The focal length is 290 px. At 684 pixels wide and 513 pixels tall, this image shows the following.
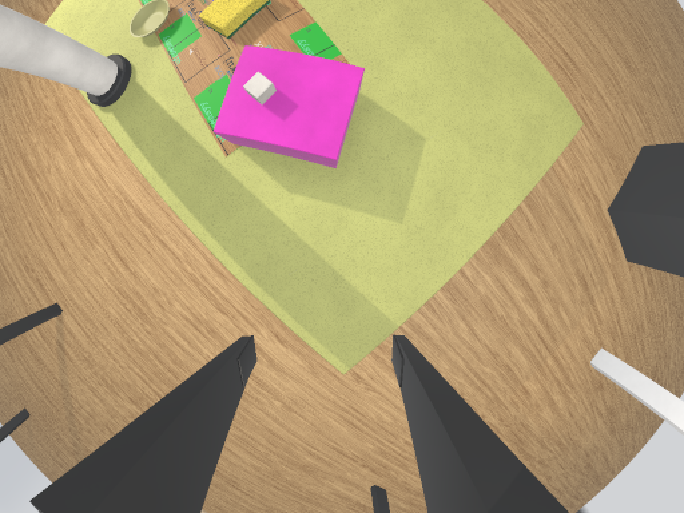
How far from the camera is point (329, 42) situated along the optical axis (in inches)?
12.72

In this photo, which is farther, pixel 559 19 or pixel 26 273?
pixel 26 273

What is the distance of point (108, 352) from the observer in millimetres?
1085

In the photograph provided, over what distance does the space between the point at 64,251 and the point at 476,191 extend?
1.676 m

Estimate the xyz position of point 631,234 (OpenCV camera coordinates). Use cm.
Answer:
(142.5, -10.9, 93.9)

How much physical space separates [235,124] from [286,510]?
2003 millimetres

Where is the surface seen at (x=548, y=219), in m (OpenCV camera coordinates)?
(0.879, -0.157, 1.029)

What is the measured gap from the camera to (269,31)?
316 millimetres

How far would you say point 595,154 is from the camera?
0.978 m

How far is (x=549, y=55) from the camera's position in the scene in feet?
2.926

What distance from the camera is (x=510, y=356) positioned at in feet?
3.724

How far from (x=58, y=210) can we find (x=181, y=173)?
1333 mm

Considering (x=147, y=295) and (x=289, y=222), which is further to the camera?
(x=147, y=295)

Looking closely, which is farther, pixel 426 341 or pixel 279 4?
pixel 426 341

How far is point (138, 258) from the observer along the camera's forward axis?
1010mm

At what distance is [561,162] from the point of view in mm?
986

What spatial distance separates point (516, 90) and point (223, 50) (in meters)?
0.433
